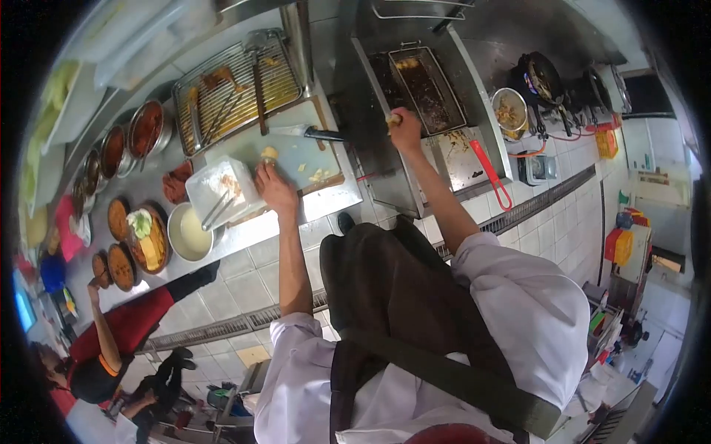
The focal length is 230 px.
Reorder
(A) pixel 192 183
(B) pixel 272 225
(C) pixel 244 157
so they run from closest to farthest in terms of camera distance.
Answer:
1. (A) pixel 192 183
2. (C) pixel 244 157
3. (B) pixel 272 225

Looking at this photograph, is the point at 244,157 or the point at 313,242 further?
the point at 313,242

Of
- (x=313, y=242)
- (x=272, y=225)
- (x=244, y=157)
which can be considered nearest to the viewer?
(x=244, y=157)

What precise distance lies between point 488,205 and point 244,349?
240.4 cm

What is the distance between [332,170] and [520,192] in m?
1.84

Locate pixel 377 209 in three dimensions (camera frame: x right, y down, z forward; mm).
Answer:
(113, -142, 1513)

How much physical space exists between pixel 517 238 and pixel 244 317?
96.78 inches

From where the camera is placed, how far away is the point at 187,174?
20.57 inches

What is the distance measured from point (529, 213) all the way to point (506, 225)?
1.120 ft

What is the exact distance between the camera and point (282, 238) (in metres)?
0.52

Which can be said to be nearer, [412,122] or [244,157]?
[412,122]

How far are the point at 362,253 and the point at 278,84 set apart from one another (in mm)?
530

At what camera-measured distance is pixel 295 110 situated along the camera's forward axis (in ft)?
1.80

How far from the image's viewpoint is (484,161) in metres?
0.58

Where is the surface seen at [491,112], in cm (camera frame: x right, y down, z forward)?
(44.6, -40.4, 60.8)

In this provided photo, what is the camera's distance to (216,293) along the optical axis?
4.854 ft

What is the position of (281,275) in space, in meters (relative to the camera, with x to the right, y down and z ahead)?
(-0.180, 0.101, 0.492)

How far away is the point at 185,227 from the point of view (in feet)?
1.81

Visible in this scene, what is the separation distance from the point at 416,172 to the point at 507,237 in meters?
1.70

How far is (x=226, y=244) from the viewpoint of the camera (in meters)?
0.61

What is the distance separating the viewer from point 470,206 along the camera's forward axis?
1.60 m

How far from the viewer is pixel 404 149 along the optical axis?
0.49 metres

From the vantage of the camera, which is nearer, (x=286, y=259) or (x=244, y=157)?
(x=286, y=259)
